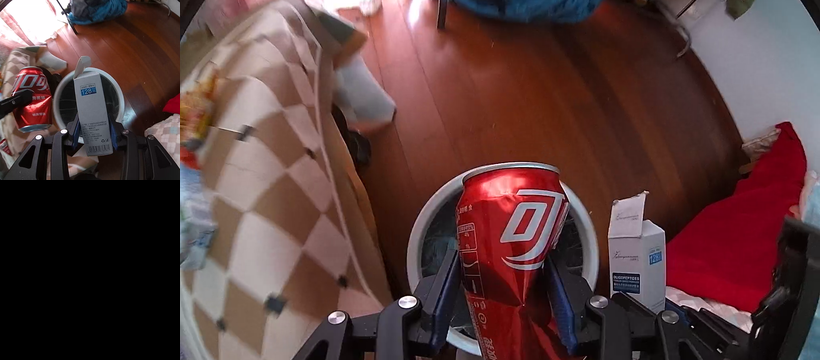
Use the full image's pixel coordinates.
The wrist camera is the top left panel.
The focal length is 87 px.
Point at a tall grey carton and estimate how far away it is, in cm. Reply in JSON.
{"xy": [91, 103], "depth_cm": 10.0}
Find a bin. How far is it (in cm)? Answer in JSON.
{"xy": [117, 89], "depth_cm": 23.9}
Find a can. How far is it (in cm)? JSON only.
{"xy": [32, 99], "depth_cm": 11.4}
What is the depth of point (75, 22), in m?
0.583
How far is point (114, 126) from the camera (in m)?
0.088
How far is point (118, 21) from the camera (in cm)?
58.9
